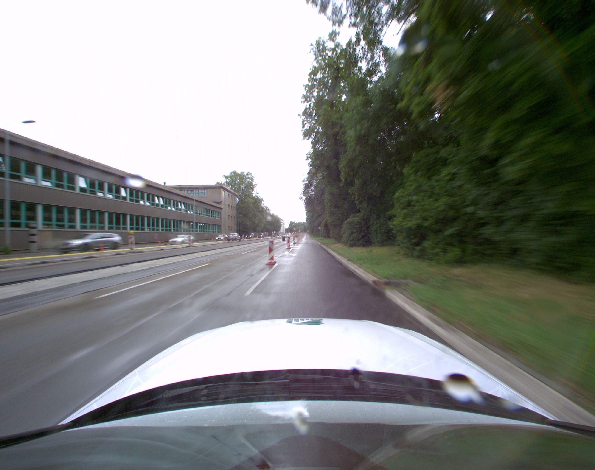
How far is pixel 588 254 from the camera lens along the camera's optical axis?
4.33 meters

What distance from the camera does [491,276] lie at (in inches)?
217

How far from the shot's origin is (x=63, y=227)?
1103 inches

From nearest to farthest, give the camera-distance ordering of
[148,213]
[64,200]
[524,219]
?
[524,219], [64,200], [148,213]

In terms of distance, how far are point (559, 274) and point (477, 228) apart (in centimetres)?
310

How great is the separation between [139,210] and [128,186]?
387 centimetres

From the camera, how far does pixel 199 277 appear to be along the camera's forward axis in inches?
289

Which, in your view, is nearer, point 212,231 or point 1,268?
point 1,268

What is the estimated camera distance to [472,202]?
820 cm

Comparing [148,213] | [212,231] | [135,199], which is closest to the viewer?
[135,199]

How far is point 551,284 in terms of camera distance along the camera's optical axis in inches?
174

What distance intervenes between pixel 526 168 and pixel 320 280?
17.9 ft

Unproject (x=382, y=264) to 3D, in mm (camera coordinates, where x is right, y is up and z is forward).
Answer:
(3059, -1155, 8412)

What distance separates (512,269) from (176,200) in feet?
167

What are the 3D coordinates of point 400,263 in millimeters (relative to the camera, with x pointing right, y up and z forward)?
(3865, -1144, 8673)

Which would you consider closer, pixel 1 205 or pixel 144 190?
pixel 1 205

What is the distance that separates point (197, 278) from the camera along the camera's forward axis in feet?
24.0

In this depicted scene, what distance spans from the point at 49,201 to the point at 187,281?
28.0 meters

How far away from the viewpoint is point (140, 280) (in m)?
6.70

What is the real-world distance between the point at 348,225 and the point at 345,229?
23.6 inches

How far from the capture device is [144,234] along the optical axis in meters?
36.2

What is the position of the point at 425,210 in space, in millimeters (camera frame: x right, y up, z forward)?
(4733, 892, 8507)

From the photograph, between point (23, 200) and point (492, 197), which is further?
point (23, 200)
